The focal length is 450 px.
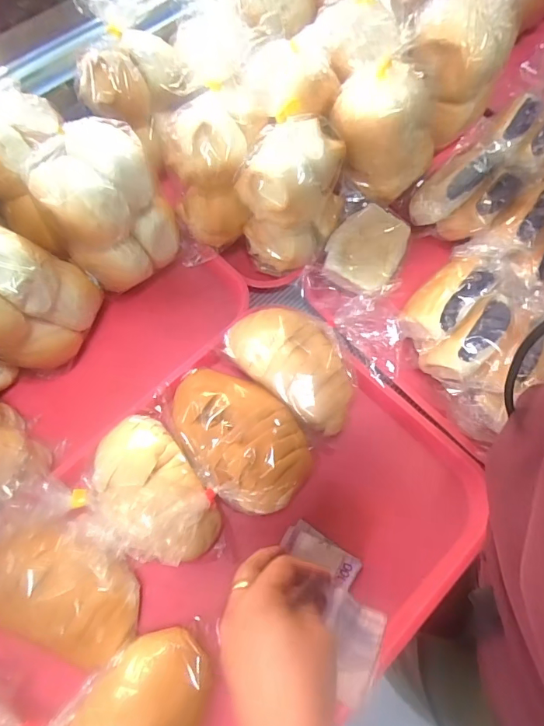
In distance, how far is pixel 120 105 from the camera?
470mm

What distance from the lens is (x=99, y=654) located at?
334mm

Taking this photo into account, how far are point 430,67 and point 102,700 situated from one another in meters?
0.638

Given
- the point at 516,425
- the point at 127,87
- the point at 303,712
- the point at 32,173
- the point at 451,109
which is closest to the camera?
the point at 303,712

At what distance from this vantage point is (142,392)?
0.498m

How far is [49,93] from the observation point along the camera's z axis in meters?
0.498

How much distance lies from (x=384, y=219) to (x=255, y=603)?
0.391 metres

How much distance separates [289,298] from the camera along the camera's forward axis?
1.609 feet

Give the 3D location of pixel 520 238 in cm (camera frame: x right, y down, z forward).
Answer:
(24.8, -12.4, 45.0)

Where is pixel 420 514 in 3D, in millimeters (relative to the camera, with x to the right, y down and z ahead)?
(133, 136, 403)

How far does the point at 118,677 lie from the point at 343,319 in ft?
1.124

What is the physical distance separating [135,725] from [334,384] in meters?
0.276

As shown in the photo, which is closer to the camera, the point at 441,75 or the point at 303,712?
the point at 303,712

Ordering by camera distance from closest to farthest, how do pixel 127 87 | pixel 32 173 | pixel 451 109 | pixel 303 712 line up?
pixel 303 712 < pixel 32 173 < pixel 127 87 < pixel 451 109

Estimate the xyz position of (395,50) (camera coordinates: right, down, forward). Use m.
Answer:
(0.114, -0.287, 0.414)

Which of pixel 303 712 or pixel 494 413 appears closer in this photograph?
pixel 303 712

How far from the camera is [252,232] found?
0.472 meters

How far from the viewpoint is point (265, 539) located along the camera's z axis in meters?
0.403

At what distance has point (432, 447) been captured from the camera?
421 millimetres

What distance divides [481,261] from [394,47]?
21.1 cm

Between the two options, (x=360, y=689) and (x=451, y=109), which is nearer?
(x=360, y=689)

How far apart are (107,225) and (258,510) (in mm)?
288

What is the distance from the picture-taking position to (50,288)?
0.402m
